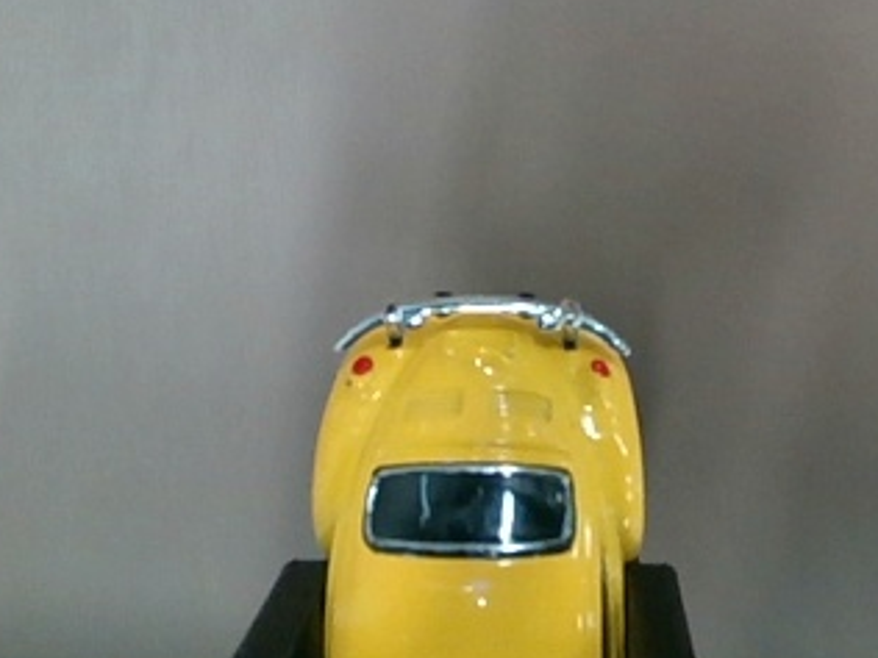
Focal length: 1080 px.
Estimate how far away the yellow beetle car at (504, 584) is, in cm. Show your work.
Actual size: about 3.5 cm
Opposite edges: (329, 584), (620, 584)
Size in the image = 620 - 329 = 291 px
Distance = focal length * actual size / size in the image = 1080 * 3.5 / 291 = 13.0 cm
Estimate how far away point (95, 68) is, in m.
0.28
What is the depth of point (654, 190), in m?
0.31
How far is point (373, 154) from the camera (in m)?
0.30
